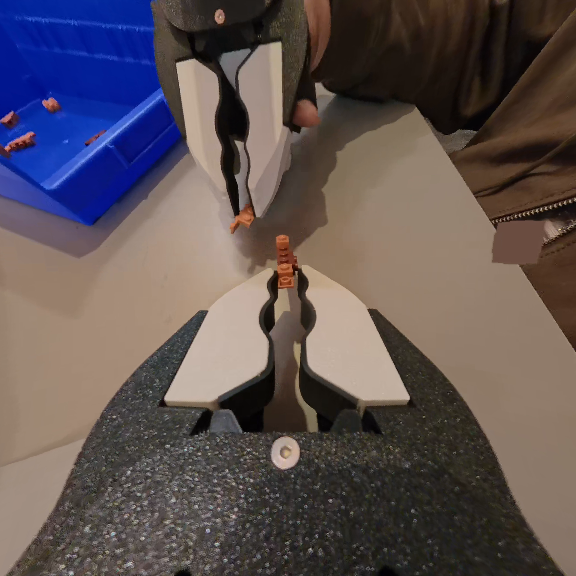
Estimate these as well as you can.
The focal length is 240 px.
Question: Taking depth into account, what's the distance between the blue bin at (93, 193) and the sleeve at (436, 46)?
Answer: 0.361 m

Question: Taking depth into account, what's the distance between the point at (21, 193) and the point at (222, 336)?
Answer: 0.255 m

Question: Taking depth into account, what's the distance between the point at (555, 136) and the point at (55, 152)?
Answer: 0.503 m

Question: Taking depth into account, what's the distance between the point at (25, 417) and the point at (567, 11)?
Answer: 0.550 m

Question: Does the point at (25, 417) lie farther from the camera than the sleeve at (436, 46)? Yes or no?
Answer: no

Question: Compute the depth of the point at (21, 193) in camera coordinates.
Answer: 0.204 m

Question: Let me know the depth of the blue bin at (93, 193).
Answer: 0.206 m

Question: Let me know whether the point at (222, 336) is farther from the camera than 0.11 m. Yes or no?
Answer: no

